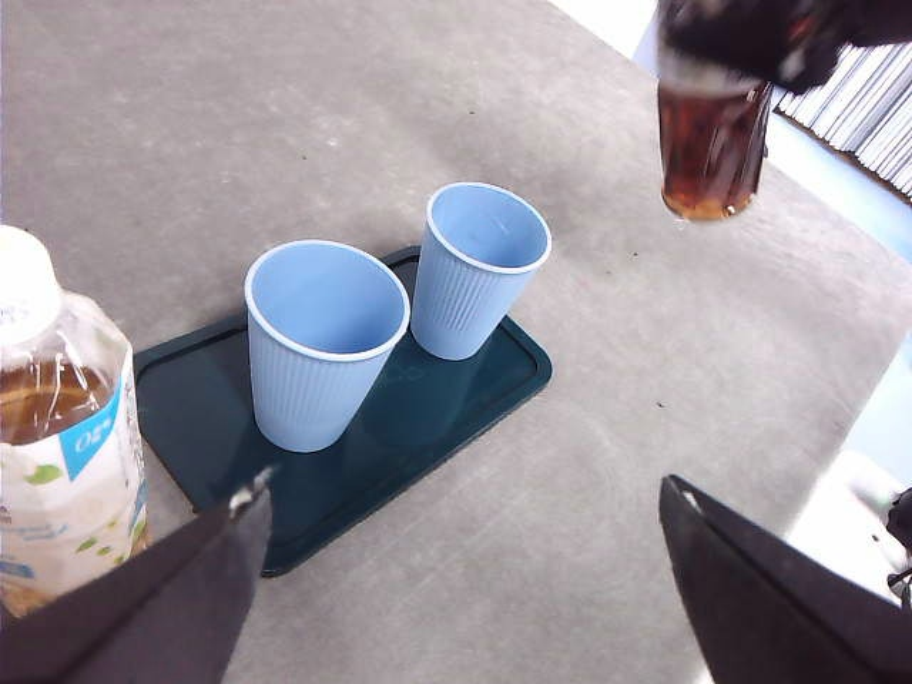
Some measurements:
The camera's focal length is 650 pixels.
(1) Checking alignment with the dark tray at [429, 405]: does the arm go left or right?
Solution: Left.
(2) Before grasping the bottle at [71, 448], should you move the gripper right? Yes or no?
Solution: No.
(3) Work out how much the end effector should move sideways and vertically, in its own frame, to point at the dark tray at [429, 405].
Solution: Left: 3 centimeters, down: 12 centimeters.
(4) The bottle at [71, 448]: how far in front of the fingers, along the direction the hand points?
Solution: 7 centimeters.
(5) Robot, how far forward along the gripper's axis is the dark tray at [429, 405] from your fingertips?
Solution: 30 centimeters.
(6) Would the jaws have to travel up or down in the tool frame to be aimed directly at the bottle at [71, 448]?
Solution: Down.
